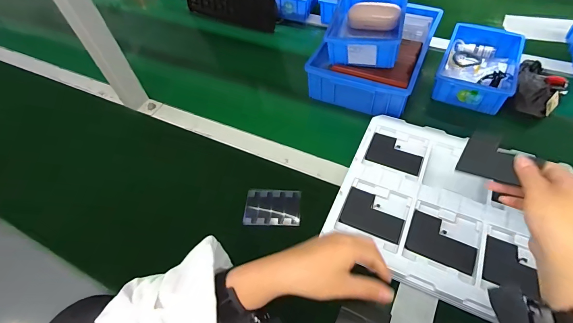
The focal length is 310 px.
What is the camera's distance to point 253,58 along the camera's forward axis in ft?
3.57

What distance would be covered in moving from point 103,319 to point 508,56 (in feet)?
2.79

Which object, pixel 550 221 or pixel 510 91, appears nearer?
pixel 550 221

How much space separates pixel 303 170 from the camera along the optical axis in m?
0.56

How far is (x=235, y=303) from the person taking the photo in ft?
1.08

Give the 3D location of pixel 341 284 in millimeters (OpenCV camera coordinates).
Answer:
(59, 129, 329)

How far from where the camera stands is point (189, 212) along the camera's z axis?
1.09 metres

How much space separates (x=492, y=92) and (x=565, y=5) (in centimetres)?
44.4

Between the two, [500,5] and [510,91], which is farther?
[500,5]

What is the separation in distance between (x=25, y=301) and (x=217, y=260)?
1800mm

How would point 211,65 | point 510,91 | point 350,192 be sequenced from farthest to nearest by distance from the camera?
point 211,65, point 510,91, point 350,192

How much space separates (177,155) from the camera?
0.98m

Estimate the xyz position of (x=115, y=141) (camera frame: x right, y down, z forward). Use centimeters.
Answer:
(-45.2, -5.4, 82.1)

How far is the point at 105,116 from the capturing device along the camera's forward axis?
2.512ft

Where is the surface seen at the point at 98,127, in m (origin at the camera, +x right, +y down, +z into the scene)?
(-0.465, -0.083, 0.768)

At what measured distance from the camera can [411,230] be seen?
0.45m

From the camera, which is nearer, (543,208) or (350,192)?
(543,208)

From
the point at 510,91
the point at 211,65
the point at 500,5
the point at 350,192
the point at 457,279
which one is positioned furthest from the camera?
the point at 211,65

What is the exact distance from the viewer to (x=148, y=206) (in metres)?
0.98

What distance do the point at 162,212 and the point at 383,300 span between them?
2.799 ft

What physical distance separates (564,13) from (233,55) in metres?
0.92

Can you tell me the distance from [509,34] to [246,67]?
2.479 feet

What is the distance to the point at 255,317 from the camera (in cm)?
33.9
